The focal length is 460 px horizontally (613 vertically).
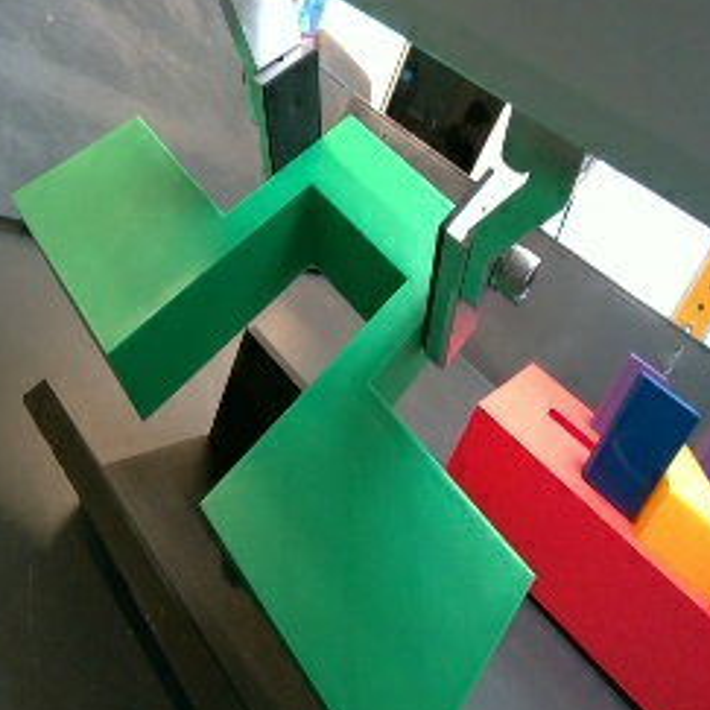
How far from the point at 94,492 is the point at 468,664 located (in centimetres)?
9.1

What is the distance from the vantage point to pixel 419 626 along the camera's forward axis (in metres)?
0.097

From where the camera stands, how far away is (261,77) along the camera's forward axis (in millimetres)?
137

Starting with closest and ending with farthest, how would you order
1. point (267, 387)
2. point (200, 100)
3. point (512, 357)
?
point (267, 387) → point (200, 100) → point (512, 357)

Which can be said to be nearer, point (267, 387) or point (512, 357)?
point (267, 387)

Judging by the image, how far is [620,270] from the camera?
980 millimetres

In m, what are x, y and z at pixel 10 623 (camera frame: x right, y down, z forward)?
(-0.089, 0.052, 0.114)

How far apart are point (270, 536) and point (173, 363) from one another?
6.2 centimetres

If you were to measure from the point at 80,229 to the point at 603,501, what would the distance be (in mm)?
272

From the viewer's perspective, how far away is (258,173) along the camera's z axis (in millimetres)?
424

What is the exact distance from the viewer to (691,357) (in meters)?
0.478

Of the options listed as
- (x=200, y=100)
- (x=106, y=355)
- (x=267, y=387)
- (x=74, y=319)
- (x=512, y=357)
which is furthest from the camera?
(x=512, y=357)

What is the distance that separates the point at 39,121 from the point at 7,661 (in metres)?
0.234

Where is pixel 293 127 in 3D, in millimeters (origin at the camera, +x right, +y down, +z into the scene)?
(-21, -57, 151)

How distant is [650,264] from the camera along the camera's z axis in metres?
0.951

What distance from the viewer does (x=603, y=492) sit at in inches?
10.39

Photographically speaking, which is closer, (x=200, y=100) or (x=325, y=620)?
(x=325, y=620)

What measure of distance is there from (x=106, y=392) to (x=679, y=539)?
0.918 ft

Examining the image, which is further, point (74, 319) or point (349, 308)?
point (349, 308)

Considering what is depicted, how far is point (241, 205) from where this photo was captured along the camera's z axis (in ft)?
0.476

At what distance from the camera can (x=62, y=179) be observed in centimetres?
14.5

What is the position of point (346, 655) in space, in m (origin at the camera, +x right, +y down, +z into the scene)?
(-0.002, 0.047, 0.094)

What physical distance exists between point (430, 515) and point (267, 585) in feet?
0.128
